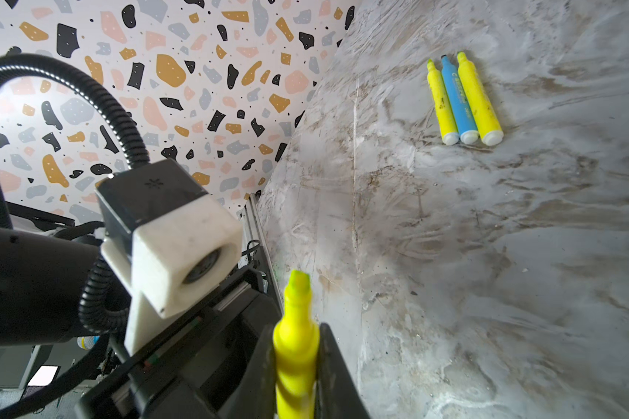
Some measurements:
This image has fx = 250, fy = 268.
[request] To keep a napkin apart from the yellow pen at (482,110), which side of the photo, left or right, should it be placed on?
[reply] Left
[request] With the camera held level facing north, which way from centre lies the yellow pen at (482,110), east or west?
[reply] East
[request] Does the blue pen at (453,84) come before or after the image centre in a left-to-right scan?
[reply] After
